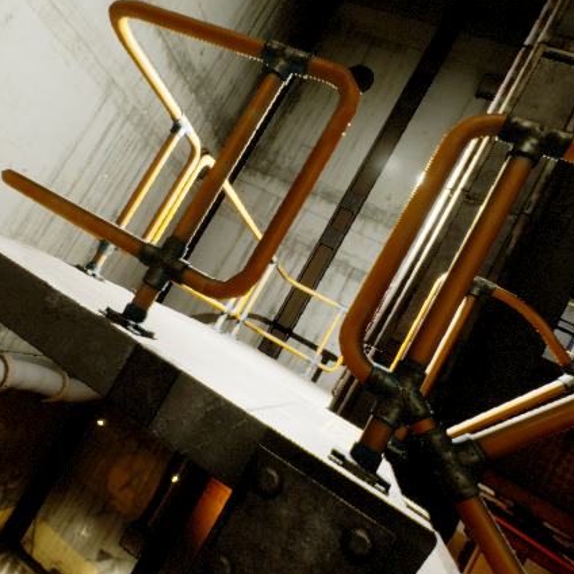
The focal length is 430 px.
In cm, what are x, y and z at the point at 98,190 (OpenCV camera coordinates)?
(-362, -185, 806)

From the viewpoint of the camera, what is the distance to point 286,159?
38.0 feet

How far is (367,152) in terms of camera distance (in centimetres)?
1123

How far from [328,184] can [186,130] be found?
8358 mm

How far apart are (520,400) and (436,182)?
2007 millimetres

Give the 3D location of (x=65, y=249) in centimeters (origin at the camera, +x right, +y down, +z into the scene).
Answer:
(-423, -71, 799)

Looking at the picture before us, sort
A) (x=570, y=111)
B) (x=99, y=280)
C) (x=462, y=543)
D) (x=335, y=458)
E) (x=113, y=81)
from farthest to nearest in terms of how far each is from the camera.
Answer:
(x=462, y=543) → (x=113, y=81) → (x=570, y=111) → (x=99, y=280) → (x=335, y=458)

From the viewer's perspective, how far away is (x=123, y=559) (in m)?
9.82

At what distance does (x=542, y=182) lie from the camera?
11.9ft

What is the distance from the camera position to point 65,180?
287 inches

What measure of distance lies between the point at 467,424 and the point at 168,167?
28.1 feet

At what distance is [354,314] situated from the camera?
4.95 feet

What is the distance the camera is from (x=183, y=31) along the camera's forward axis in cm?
197

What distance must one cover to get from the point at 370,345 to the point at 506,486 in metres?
1.77

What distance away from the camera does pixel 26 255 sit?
6.71ft

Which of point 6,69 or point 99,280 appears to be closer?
point 99,280

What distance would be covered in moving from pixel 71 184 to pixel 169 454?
6549 millimetres

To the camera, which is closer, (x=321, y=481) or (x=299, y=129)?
(x=321, y=481)

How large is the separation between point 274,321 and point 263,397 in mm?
8478

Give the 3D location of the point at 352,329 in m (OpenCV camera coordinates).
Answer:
(0.22, 0.15, 1.50)

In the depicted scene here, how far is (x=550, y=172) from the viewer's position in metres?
3.63

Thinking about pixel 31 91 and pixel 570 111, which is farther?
pixel 31 91

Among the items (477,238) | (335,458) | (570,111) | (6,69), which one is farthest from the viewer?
(6,69)
